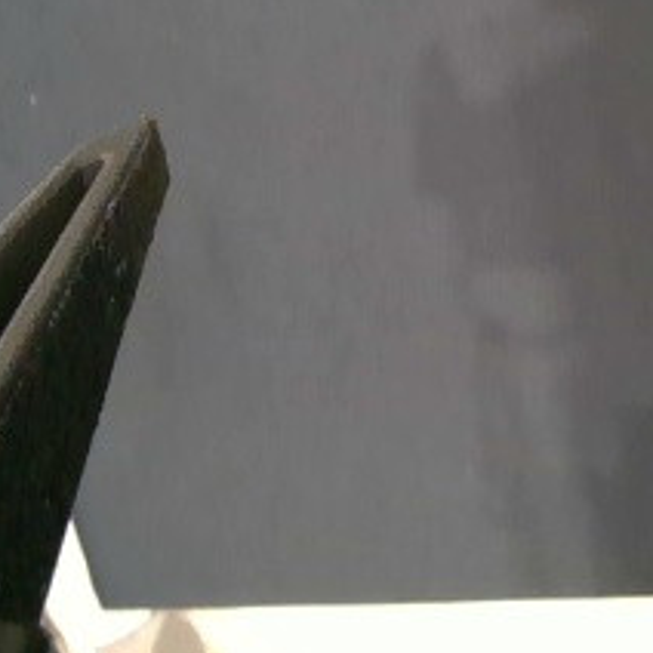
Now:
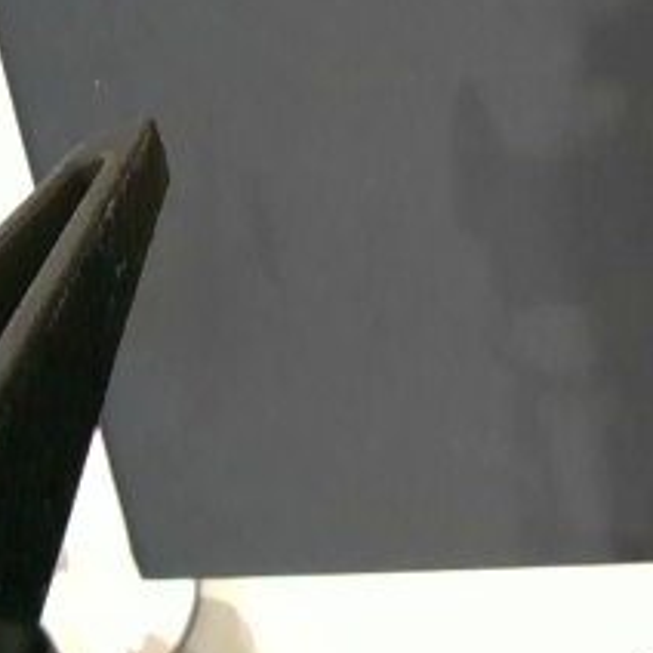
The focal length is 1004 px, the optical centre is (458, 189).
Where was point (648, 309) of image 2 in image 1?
[634, 343]
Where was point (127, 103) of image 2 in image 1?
[68, 119]
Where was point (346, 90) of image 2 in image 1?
[306, 110]
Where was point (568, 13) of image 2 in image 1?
[548, 30]
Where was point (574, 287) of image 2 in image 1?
[555, 320]
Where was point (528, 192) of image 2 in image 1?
[505, 220]
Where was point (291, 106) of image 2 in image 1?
[246, 126]
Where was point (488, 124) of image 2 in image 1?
[461, 148]
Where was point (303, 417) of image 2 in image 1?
[268, 449]
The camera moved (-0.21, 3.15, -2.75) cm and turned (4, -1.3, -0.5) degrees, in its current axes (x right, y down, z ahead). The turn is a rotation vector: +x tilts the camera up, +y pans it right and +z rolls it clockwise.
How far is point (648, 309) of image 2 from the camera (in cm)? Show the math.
In image 1: (634, 343)
Lens distortion: small
Corrected for the turn = (634, 343) rotated by (-4, 1.3, 0.5) degrees = (658, 418)
Parallax in y = 418 - 309 = 109 px
Pixels from centre = 418 - 189 = 229 px
Depth = (focal length × move down - pixels from centre × move ahead) / parallax = (1004 × 3.15 - 229 × (-2.75)) / 109 = (3162.6 - (-629.75)) / 109 = 3792.35 / 109 = 34.8 cm
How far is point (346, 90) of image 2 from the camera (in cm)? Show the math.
In image 1: (306, 110)
Lens distortion: small
Corrected for the turn = (306, 110) rotated by (-4, 1.3, 0.5) degrees = (330, 179)
Parallax in y = 179 - 90 = 89 px
Pixels from centre = 179 - 189 = -10 px
Depth = (focal length × move down - pixels from centre × move ahead) / parallax = (1004 × 3.15 - (-10) × (-2.75)) / 89 = (3162.6 - 27.5) / 89 = 3135.1 / 89 = 35.2 cm
